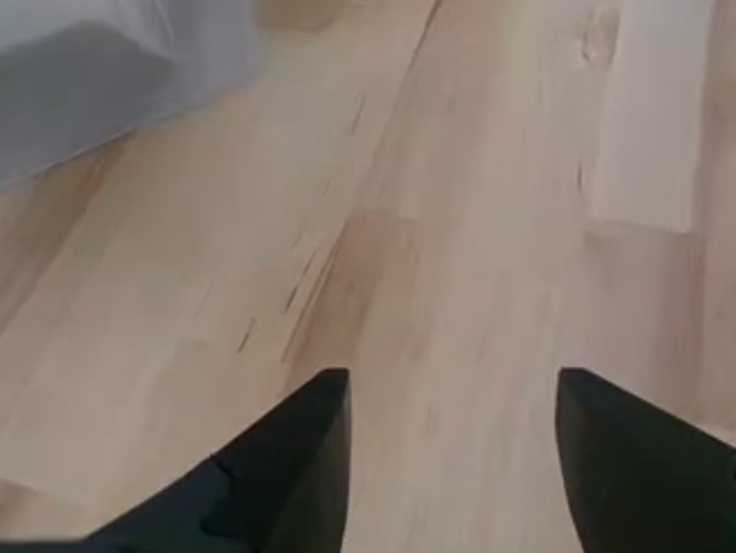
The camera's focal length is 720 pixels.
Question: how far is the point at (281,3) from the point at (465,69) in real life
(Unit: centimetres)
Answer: 11

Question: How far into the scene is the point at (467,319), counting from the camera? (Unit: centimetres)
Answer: 26

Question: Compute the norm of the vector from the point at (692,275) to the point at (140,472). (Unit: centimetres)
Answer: 21

